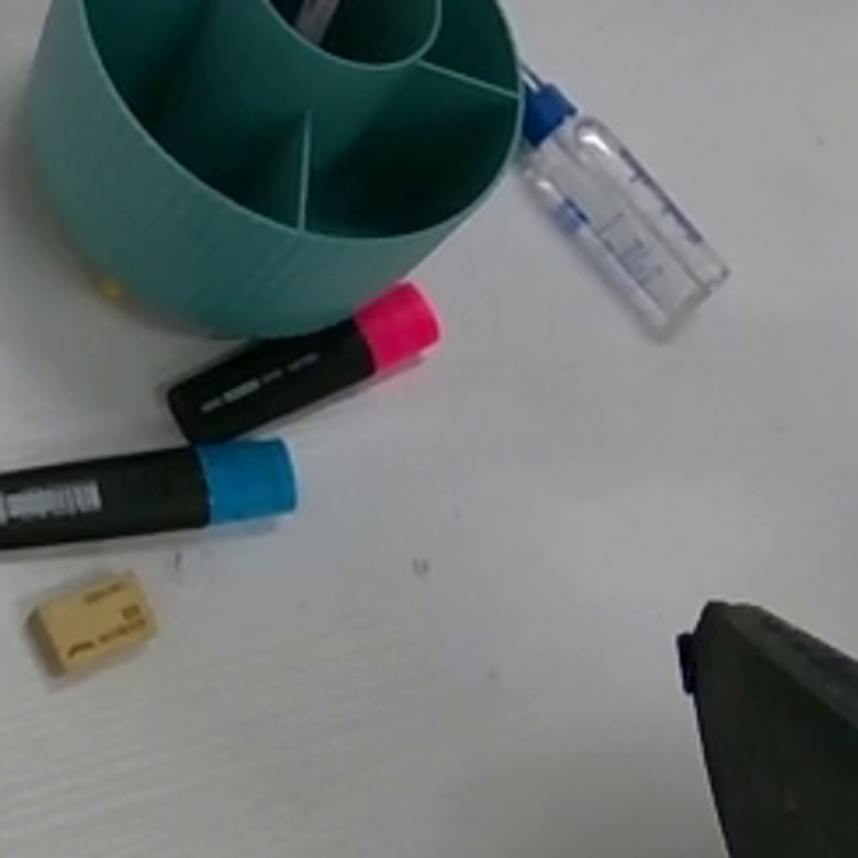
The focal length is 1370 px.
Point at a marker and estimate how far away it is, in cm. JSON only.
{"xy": [260, 386], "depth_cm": 46.0}
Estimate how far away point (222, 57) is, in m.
0.402
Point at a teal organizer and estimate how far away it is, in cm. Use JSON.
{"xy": [243, 169], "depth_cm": 42.9}
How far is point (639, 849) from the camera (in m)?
0.480
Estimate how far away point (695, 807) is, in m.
0.495
